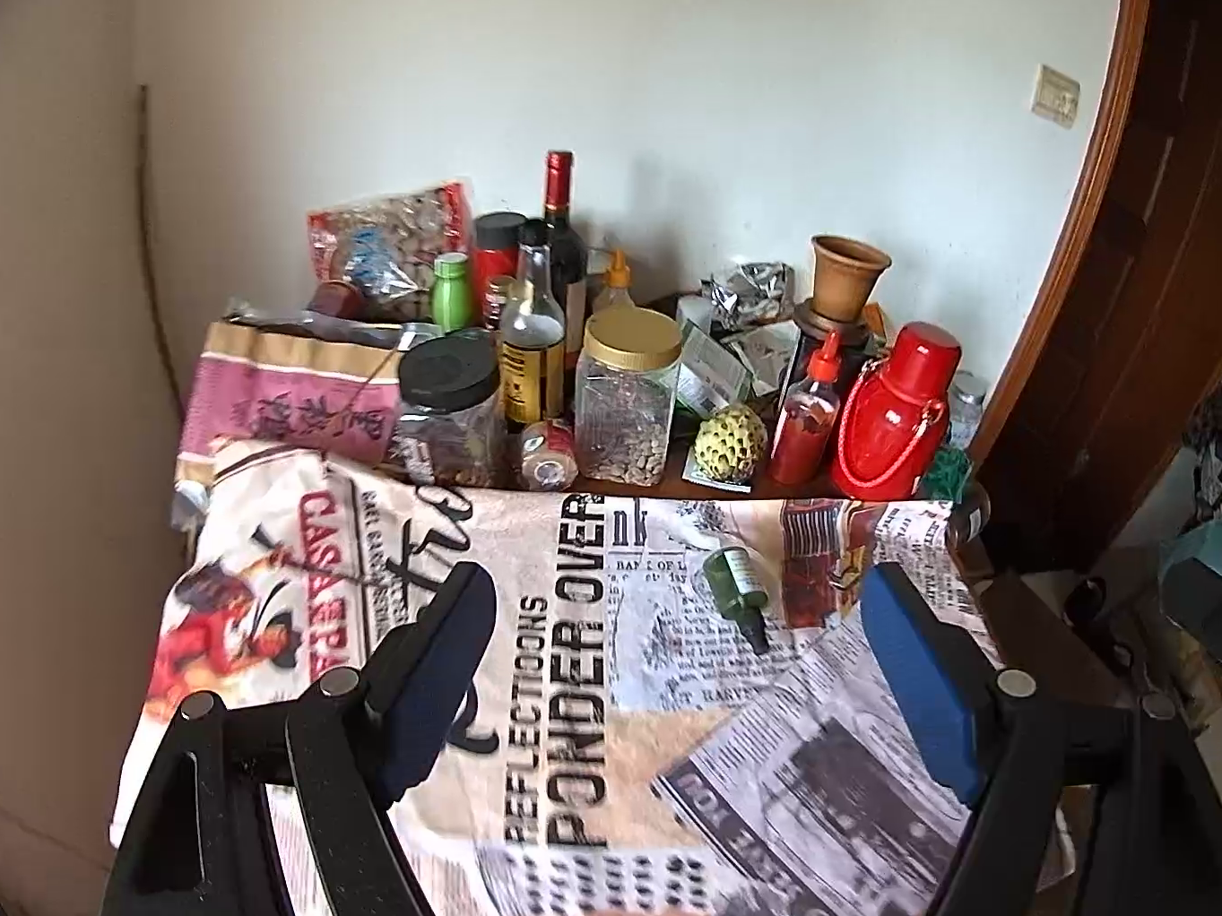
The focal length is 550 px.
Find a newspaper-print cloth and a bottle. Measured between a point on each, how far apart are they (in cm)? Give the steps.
Newspaper-print cloth: pixel (554, 857), depth ≈ 27.6 cm
Bottle: pixel (813, 403), depth ≈ 55.3 cm
Gap across the image ≈ 38.0 cm
Depth gap = 55.3 - 27.6 = 27.7 cm
Distance = √(gap across the image² + depth gap²) = √(38.0² + 27.7²) = 47.0 cm
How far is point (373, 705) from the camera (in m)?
0.066
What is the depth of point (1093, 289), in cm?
135.8
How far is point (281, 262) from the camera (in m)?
0.670
